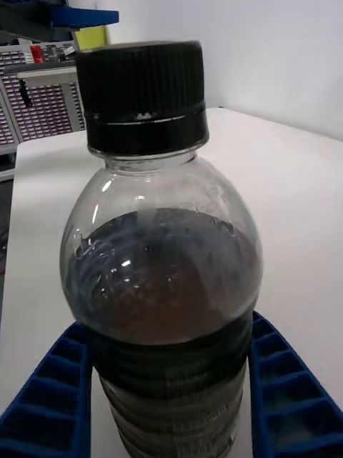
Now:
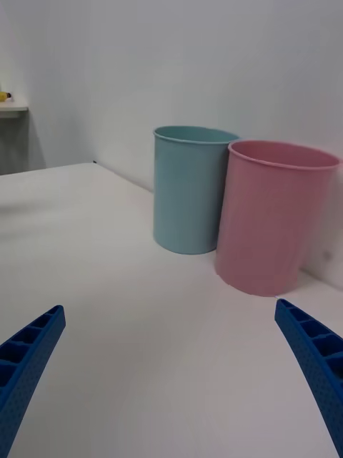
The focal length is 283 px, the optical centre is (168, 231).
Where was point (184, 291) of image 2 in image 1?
out of view
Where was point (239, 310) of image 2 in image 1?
out of view
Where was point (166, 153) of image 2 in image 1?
out of view
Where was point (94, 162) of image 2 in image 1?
[221, 107]
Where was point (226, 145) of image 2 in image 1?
out of view
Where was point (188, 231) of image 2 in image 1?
out of view
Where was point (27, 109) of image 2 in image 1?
hidden
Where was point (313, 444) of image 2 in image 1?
out of view
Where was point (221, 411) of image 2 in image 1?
out of view
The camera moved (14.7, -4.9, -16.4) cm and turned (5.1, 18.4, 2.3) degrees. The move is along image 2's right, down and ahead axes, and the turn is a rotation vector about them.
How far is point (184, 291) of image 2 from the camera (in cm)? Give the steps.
In image 1: out of view, so can't triangulate
Estimated depth ≈ 46.4 cm
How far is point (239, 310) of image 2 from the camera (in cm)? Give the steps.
In image 1: out of view, so can't triangulate
Estimated depth ≈ 43.4 cm
